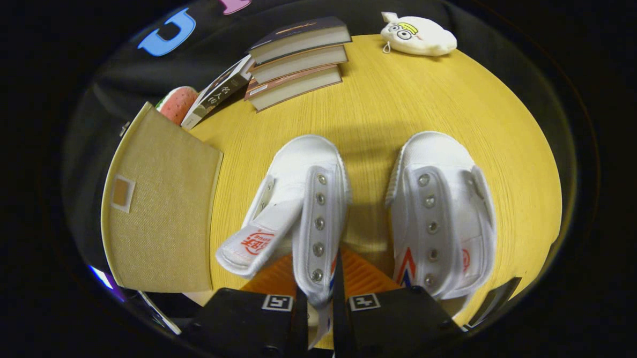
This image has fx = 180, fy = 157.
The range from the camera to the surface at column 282, row 57 is 206 millimeters.
The range from the camera to the bench at column 403, row 105 is 199 millimeters.
The range from the camera to the surface at column 206, row 275 is 181 millimeters.
The range from the camera to the surface at column 211, row 136 is 326 millimeters.
The range from the camera to the surface at column 393, row 143 is 185 millimeters.
The range from the camera to the surface at column 236, row 61 is 509 millimeters.
Of the surface at column 283, row 273 and the surface at column 349, row 128, the camera is farther from the surface at column 349, row 128.
The Euclidean distance from the surface at column 393, row 143 to the bench at column 403, row 105 measures 76 millimeters.
